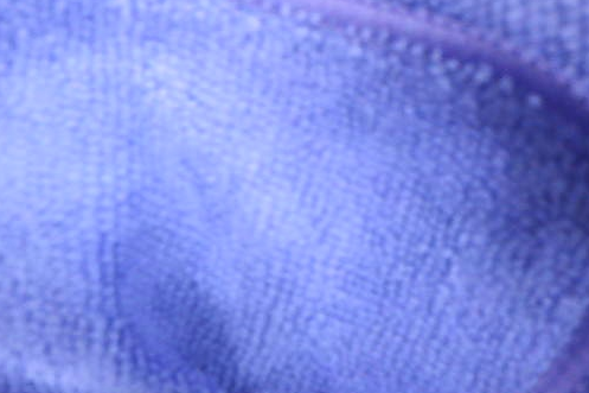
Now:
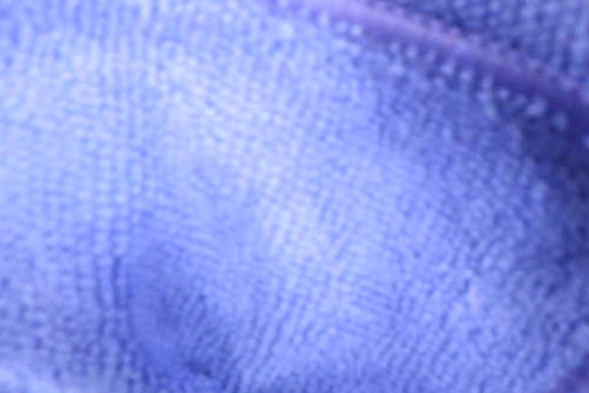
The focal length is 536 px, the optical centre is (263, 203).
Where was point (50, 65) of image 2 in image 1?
moved
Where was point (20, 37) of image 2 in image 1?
moved
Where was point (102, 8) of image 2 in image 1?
moved
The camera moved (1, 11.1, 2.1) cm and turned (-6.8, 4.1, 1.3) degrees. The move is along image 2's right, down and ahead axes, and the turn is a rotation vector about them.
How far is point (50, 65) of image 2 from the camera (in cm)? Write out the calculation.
Same point in image 1: it moved, so can't triangulate
Estimated depth ~ 8.6 cm
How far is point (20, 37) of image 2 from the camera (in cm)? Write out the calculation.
Same point in image 1: it moved, so can't triangulate
Estimated depth ~ 8.3 cm
